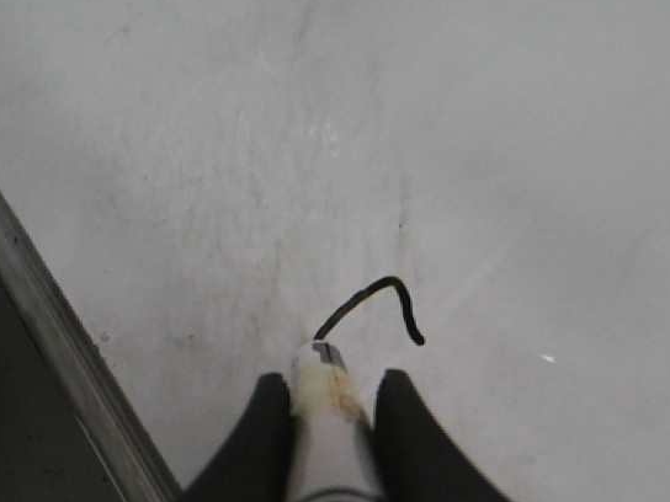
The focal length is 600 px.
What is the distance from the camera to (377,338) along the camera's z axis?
0.632 feet

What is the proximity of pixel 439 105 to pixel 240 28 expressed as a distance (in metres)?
0.083

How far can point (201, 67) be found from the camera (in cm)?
22.9

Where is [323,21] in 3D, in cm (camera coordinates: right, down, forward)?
(-0.4, -7.9, 21.0)

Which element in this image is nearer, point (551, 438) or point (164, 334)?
point (551, 438)

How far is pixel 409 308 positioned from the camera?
189 mm

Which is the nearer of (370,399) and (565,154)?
(370,399)

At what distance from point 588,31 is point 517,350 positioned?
93mm

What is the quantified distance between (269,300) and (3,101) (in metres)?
0.165

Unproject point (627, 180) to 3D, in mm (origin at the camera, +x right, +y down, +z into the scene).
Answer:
(80, -19, 167)

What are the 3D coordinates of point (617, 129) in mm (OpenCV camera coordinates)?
(78, -33, 169)

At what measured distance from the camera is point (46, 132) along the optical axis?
0.260 metres

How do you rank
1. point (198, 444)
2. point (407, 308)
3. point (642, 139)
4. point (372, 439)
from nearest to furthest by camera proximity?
1. point (372, 439)
2. point (642, 139)
3. point (407, 308)
4. point (198, 444)

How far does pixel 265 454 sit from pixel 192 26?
7.64 inches

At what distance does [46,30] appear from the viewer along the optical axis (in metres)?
0.265

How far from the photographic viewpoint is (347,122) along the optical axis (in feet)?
0.666

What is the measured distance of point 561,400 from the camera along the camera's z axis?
0.556ft

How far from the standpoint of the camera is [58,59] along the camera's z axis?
0.260m

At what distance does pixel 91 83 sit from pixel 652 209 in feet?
0.701

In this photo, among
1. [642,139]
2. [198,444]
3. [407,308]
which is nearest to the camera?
[642,139]

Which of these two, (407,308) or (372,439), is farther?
(407,308)

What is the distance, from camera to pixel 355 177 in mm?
200

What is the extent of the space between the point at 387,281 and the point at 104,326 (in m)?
0.119
